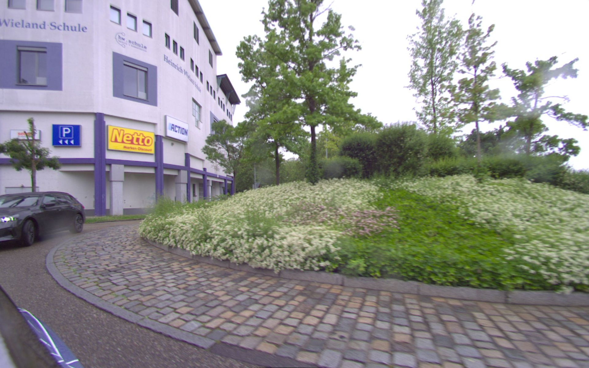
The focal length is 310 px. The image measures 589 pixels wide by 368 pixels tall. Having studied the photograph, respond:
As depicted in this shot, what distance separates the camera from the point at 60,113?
23299 millimetres

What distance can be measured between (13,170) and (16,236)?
62.4 ft

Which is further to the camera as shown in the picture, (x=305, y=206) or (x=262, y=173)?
(x=262, y=173)

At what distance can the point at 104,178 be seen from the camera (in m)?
23.7

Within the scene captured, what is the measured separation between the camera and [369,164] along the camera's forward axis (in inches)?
465

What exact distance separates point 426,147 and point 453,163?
269 cm

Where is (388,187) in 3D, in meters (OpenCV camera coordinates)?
(2.54, 0.12, 7.90)

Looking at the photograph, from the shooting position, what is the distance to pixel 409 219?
5.77 meters

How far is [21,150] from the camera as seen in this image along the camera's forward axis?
18.4m

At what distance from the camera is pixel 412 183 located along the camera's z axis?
8114 millimetres

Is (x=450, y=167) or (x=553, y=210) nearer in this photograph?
(x=553, y=210)

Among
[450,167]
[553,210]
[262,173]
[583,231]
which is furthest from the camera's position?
[262,173]

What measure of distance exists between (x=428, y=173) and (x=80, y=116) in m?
25.2

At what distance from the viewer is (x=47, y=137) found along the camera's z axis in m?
23.0

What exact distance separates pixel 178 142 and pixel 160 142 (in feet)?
11.1

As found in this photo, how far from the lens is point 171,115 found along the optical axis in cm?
2902

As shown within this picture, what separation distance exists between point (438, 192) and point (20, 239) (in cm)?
1054

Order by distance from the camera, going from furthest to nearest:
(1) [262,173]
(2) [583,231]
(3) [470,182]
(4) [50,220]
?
(1) [262,173] > (4) [50,220] > (3) [470,182] > (2) [583,231]

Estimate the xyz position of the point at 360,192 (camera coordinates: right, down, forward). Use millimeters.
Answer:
(1670, 224, 7257)

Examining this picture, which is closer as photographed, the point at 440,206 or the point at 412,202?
the point at 440,206

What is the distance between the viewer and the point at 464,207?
6130 mm

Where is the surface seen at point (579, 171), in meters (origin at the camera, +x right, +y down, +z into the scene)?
(9.53, -0.36, 10.08)

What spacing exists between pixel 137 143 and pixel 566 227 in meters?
27.8
